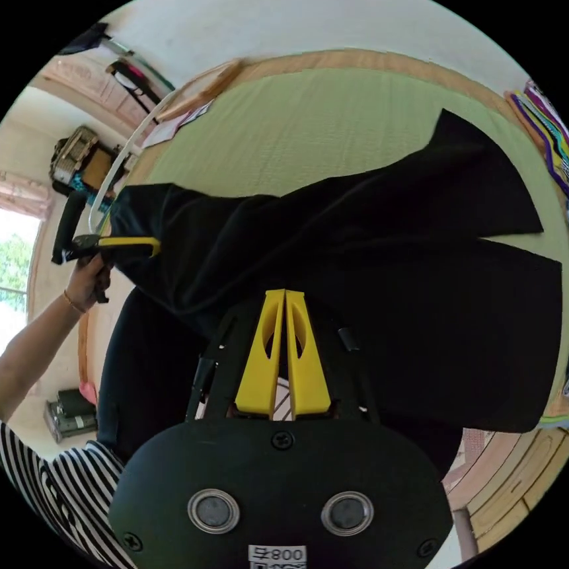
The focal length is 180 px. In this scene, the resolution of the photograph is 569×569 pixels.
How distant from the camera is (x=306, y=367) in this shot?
7.1 centimetres

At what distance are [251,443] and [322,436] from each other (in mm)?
21

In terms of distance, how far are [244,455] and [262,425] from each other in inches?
0.43

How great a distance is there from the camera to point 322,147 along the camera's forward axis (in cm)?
24.0

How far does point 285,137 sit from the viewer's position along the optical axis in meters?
0.27

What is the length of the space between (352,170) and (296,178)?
8.0 cm

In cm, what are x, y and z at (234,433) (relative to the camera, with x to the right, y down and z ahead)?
(-1.5, 4.3, 4.2)

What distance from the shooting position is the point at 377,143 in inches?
8.23

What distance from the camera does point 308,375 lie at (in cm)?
6.8

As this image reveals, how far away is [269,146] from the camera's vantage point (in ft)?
0.91

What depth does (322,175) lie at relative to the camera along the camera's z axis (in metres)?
0.23

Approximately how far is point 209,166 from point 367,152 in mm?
301

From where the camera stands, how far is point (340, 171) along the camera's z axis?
0.729ft

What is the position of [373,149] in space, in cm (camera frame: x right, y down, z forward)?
(12.8, -19.9, 21.2)

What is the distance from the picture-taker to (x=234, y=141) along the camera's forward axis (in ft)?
1.03

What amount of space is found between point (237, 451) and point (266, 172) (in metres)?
0.32

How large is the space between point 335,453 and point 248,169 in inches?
13.91

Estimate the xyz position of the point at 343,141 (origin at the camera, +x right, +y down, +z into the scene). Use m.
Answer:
(0.091, -0.223, 0.230)
